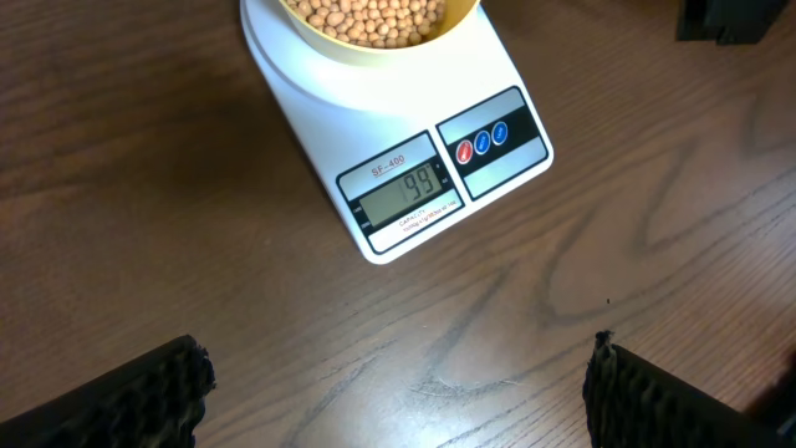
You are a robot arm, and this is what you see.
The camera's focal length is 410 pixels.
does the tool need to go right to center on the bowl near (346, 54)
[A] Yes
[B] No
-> B
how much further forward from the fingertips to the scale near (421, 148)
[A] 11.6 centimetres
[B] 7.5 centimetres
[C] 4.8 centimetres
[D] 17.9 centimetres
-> D
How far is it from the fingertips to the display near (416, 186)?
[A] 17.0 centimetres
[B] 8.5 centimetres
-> A
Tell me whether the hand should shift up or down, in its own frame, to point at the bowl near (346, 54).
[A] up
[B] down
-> A
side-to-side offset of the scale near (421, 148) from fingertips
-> 1.2 centimetres right.
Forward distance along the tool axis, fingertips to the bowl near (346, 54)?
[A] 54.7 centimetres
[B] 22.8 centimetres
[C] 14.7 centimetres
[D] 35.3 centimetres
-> C
